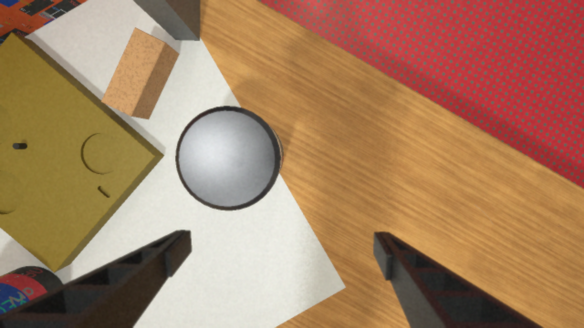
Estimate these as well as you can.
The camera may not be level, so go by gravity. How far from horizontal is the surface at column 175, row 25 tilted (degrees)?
90

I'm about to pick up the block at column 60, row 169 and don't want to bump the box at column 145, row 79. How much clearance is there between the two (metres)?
0.009

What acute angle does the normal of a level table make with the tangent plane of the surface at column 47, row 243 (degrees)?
90

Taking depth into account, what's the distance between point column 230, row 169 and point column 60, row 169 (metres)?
0.199

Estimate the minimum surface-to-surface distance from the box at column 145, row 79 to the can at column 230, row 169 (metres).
0.070

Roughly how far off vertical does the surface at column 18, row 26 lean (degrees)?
0

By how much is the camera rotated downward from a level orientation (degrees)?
87

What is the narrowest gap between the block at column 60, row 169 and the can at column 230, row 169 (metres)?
0.049

